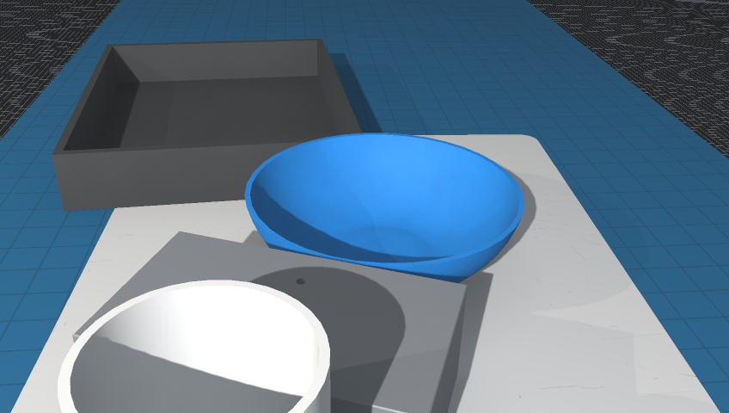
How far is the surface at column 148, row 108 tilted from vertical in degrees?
90°

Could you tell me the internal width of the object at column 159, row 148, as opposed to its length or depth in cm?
19 centimeters

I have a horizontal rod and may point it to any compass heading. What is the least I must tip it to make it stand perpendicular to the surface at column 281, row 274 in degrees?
90°

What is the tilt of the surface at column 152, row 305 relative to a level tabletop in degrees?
90°

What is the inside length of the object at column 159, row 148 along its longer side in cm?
23 centimeters

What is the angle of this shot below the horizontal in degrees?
30°

